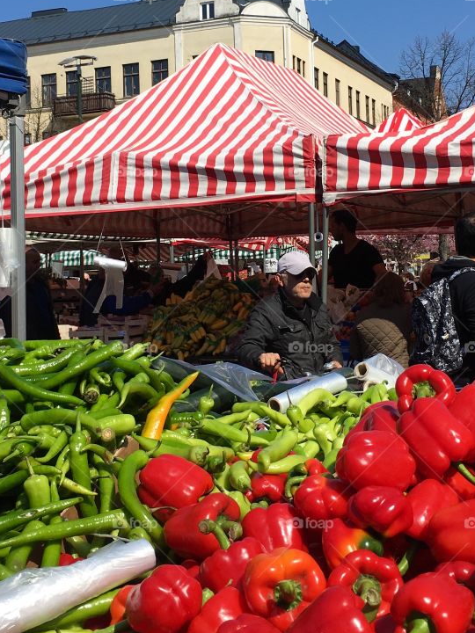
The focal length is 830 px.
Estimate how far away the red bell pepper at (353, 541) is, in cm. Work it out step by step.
Opposite edges: (324, 559), (381, 542)
Real size ≈ 16.4 cm
Size in pixels = sqrt((381 - 324)^2 + (559 - 542)^2) = 59 px
Depth = focal length * real size / size in pixels = 830 * 16.4 / 59 = 230.7 cm
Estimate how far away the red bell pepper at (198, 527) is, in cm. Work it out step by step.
Opposite edges: (166, 546), (240, 509)
Real size ≈ 25.5 cm
Size in pixels = sqrt((240 - 166)^2 + (546 - 509)^2) = 83 px
Depth = focal length * real size / size in pixels = 830 * 25.5 / 83 = 255.0 cm
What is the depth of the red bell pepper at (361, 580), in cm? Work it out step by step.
Opposite edges: (338, 565), (389, 611)
Real size ≈ 17.8 cm
Size in pixels = sqrt((389 - 338)^2 + (611 - 565)^2) = 69 px
Depth = focal length * real size / size in pixels = 830 * 17.8 / 69 = 214.1 cm
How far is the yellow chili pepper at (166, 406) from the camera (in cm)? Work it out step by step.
Opposite edges: (196, 371), (155, 441)
Real size ≈ 34.7 cm
Size in pixels = sqrt((196 - 155)^2 + (441 - 371)^2) = 81 px
Depth = focal length * real size / size in pixels = 830 * 34.7 / 81 = 355.6 cm
